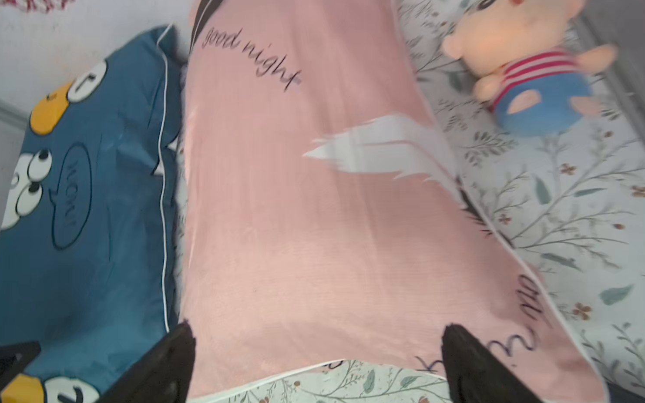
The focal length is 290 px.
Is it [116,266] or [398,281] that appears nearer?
[398,281]

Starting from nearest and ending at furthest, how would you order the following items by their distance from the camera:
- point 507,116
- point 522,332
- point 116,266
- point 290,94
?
point 522,332
point 290,94
point 507,116
point 116,266

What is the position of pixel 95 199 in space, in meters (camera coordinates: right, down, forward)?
(-0.364, -0.004, 0.464)

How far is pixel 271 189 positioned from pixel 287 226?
37 mm

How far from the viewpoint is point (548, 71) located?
0.941ft

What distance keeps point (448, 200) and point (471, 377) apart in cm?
17.3

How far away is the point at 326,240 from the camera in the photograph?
9.24 inches

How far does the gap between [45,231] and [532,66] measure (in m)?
0.733

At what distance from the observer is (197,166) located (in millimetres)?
306

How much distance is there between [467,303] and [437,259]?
33 mm

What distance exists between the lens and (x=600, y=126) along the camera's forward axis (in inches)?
12.89

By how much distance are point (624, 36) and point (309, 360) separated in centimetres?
51.6

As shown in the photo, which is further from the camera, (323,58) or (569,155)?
(569,155)

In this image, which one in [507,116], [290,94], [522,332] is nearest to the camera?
[522,332]

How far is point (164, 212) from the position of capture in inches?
18.39

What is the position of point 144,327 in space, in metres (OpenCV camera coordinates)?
(-0.246, 0.161, 0.414)

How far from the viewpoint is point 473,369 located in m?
0.082

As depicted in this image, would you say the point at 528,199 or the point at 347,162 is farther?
the point at 528,199

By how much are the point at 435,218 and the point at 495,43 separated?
211 mm

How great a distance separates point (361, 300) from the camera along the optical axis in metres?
0.224

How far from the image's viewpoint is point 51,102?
1.795 feet

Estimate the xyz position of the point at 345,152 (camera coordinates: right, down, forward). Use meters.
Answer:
(0.020, -0.041, 0.254)

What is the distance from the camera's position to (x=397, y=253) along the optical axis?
0.736ft
